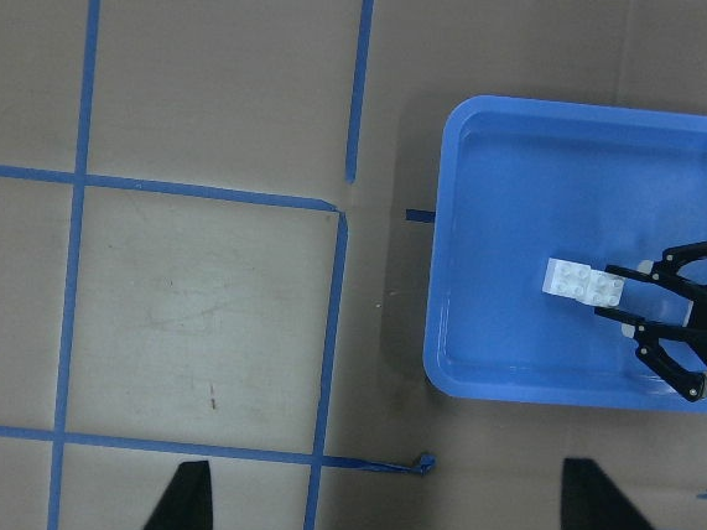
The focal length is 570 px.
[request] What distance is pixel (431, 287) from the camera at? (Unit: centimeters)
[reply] 51 cm.
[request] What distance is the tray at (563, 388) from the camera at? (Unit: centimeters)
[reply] 52 cm.
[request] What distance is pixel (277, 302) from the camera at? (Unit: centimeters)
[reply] 53 cm.
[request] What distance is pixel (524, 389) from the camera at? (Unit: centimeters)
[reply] 52 cm.
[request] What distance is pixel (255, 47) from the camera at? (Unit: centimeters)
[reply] 51 cm.
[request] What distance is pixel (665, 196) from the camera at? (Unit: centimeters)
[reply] 54 cm.
